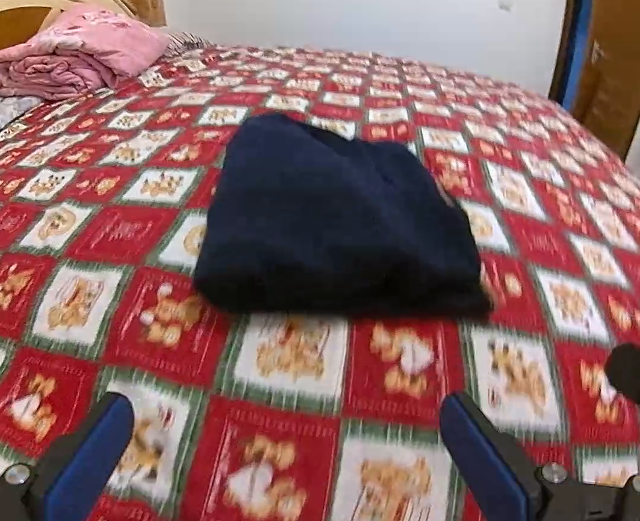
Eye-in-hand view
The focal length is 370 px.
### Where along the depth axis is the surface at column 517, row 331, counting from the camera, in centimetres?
27.5

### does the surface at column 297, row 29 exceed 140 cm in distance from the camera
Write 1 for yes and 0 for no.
1

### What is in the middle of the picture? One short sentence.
It is a folded dark navy piece of fabric, probably a garment.

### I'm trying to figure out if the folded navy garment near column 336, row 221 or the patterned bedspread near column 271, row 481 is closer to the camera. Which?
patterned bedspread

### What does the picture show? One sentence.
A folded dark blue cloth item lies on a bed with a red and white checked teddy bear cover, with gripper fingers at the bottom edge and pink bedding at the back left.

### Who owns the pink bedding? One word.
Unknown

